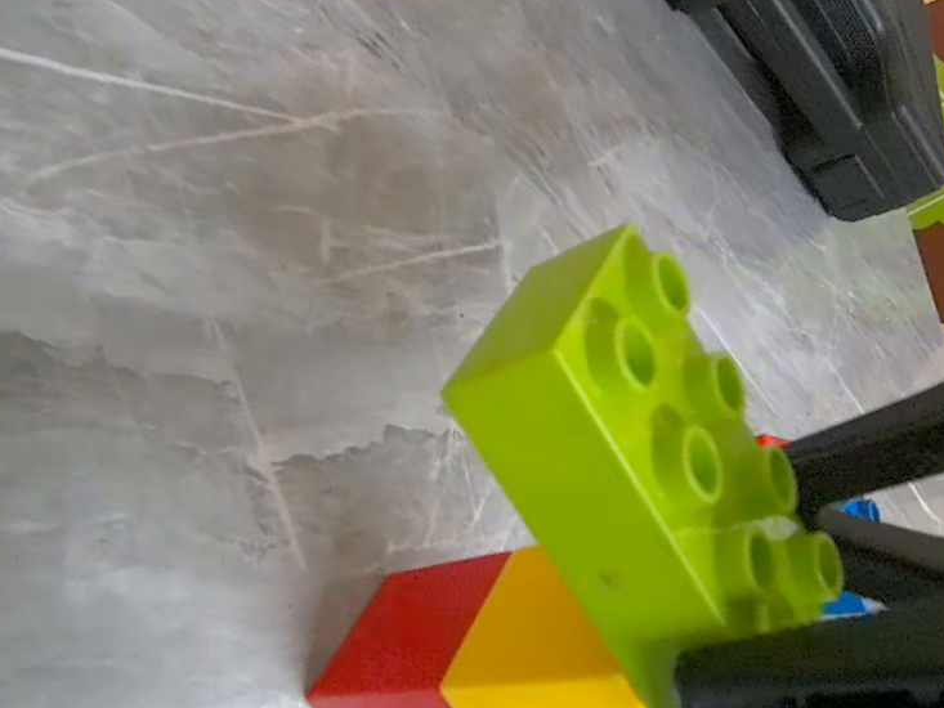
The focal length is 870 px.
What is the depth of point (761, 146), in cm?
43.6
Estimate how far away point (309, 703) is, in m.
0.170
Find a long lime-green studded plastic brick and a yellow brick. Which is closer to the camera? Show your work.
Long lime-green studded plastic brick: pixel (598, 404), depth ≈ 10.2 cm
Yellow brick: pixel (538, 694), depth ≈ 13.5 cm
Compare the depths: 10.2 < 13.5
Closer: long lime-green studded plastic brick
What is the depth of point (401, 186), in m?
0.230
